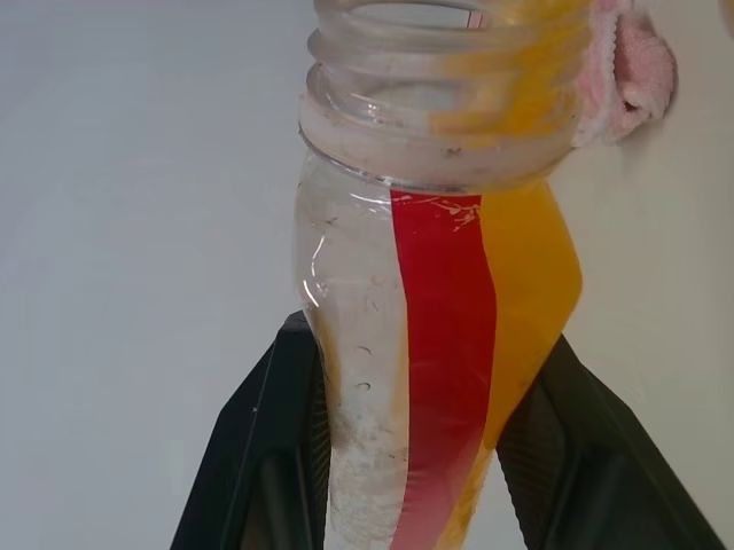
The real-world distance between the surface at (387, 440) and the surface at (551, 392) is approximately 1 inch.
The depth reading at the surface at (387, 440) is 3 inches.
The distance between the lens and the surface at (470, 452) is 3 inches.
